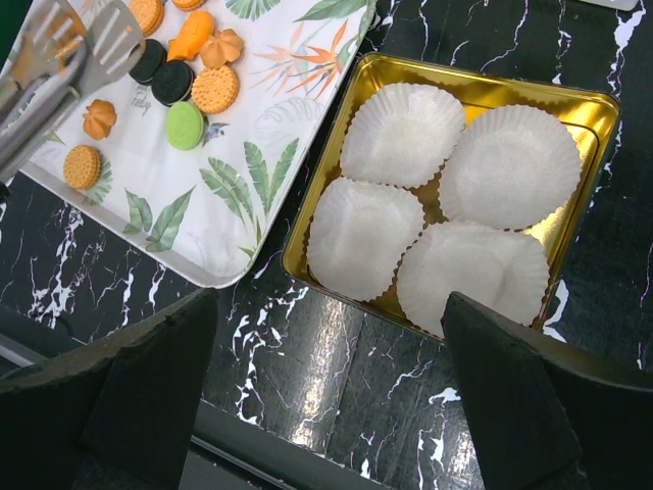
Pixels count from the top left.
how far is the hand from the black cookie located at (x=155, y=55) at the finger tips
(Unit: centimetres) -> 37.4 cm
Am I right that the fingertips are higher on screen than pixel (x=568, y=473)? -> yes
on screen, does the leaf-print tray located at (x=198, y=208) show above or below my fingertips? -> above
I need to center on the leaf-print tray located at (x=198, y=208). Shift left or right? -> left
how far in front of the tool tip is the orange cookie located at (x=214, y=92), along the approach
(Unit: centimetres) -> 26.9 cm
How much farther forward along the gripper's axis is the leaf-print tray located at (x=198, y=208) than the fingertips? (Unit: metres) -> 0.190 m
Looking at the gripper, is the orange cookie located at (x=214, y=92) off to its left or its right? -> left
